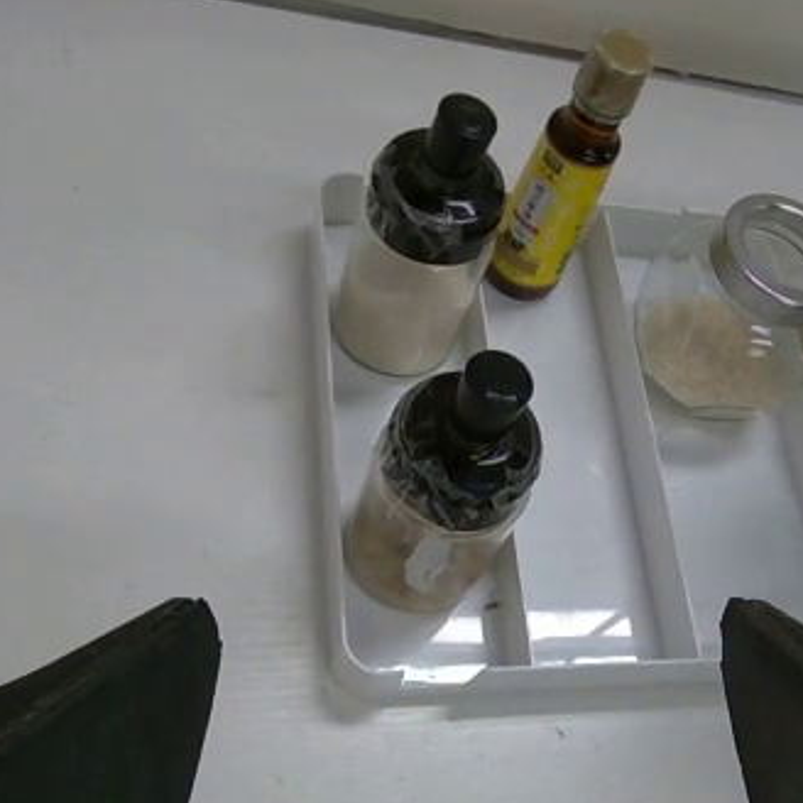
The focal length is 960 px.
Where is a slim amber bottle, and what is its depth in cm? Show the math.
Pixel: (554, 199)
Endpoints: (536, 147), (605, 180)
Size in the image = sqrt((605 - 536)^2 + (180 - 147)^2) = 76 px
Physical size: about 3.6 cm
Depth = focal length * physical size / size in the image = 960 * 3.6 / 76 = 45.5 cm
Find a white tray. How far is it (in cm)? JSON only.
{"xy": [662, 512], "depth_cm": 46.7}
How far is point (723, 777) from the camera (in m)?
0.44
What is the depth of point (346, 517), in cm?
44.0
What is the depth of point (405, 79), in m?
0.58
